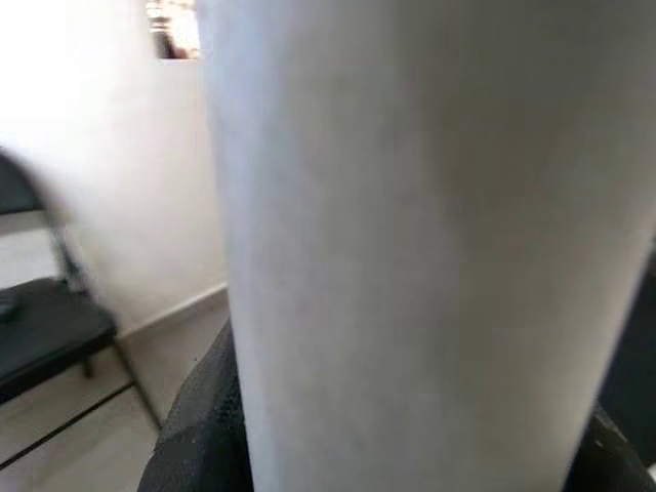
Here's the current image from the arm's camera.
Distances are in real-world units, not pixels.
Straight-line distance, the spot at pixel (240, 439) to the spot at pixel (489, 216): 5 centimetres.
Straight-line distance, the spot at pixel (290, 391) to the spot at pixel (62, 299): 98 centimetres.
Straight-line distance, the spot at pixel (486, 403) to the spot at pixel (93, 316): 92 centimetres.
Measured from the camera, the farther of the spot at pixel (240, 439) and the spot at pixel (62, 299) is the spot at pixel (62, 299).
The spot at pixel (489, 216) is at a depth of 5 centimetres.
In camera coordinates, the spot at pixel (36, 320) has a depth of 82 centimetres.
